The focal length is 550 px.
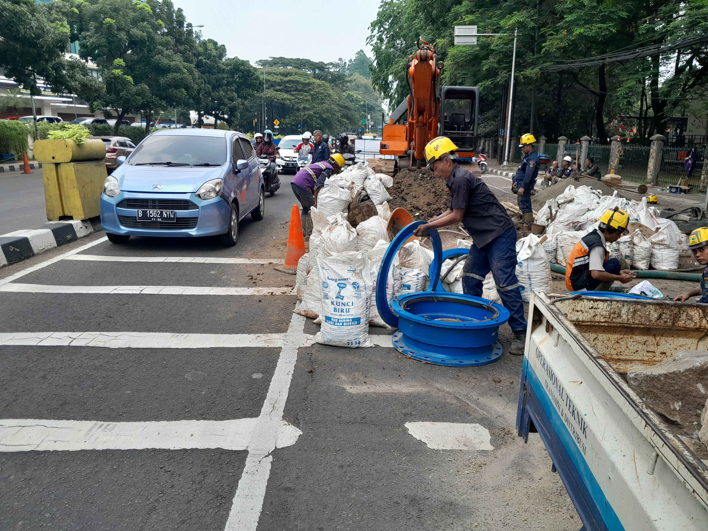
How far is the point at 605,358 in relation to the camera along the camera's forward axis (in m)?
2.92

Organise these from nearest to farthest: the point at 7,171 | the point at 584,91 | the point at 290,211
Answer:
the point at 290,211
the point at 7,171
the point at 584,91

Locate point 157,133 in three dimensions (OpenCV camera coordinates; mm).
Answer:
(-3410, -2293, 9531)

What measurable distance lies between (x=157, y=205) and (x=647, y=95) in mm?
29301

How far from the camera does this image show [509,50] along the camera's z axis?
3025 cm

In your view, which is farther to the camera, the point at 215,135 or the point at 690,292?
the point at 215,135

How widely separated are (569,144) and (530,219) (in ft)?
75.5

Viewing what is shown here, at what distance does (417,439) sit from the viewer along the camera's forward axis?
3430 millimetres

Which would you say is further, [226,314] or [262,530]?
[226,314]

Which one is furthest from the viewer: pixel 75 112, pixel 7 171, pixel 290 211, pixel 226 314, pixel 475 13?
pixel 75 112

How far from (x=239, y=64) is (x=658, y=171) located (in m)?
42.7

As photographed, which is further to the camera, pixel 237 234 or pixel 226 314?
pixel 237 234

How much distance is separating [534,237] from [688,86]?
77.8 feet

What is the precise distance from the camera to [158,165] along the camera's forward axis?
28.3 ft

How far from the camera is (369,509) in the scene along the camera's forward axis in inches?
110

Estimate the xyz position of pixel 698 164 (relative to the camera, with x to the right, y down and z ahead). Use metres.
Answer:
(13.66, -4.00, 21.80)

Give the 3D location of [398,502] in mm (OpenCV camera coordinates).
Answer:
(228, 1227, 2838)

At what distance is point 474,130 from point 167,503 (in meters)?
14.3

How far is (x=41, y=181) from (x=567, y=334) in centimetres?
2015

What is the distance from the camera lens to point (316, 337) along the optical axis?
5.06 m

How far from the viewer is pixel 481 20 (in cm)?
3056

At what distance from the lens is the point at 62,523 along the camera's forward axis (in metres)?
2.62

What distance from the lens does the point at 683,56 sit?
87.4 feet
